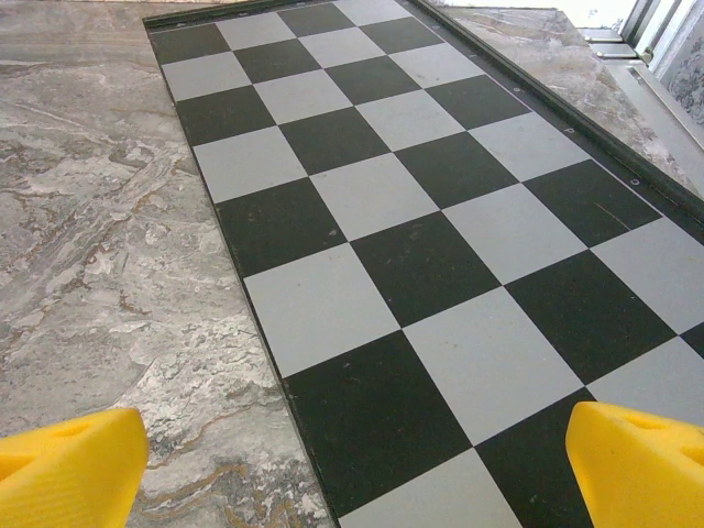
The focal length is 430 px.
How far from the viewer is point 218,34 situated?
25.7 centimetres

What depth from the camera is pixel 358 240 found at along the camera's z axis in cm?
15.8

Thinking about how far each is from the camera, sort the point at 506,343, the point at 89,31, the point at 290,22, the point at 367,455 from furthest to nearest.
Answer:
the point at 89,31 > the point at 290,22 > the point at 506,343 > the point at 367,455

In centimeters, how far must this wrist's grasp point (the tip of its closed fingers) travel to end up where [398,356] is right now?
4.0

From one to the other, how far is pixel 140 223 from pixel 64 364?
0.077 m

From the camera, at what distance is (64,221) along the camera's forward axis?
215 millimetres

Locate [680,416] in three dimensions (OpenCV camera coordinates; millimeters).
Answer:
(93, 43, 120)

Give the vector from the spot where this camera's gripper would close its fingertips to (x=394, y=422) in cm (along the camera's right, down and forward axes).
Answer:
(1.0, 0.8, 2.5)

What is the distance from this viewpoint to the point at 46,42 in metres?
0.330

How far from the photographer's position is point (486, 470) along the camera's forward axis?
11.1cm

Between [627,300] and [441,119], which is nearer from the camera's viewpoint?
[627,300]

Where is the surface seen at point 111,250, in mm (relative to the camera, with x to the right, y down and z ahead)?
(-116, -7, 205)

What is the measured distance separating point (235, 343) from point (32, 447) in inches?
4.02

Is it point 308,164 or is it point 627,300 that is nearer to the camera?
point 627,300

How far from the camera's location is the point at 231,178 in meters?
0.178

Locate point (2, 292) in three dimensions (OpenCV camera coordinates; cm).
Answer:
(-15.6, 1.2, 18.9)

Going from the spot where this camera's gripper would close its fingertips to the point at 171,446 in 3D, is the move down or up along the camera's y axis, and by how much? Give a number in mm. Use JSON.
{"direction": "down", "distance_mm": 29}

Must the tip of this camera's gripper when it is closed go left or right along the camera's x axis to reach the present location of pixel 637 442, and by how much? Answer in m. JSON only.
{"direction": "right", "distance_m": 0.047}

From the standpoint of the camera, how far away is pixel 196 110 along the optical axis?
20.8 cm

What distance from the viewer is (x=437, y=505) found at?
0.106m

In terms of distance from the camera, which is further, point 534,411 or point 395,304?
point 395,304

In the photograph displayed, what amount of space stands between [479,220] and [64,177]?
22.2 cm

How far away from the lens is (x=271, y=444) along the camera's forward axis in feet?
0.496

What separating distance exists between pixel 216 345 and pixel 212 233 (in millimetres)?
63

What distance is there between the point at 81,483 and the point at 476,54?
264mm

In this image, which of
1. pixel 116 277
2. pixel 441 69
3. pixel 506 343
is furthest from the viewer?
pixel 441 69

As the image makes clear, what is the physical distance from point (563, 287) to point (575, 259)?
0.015 meters
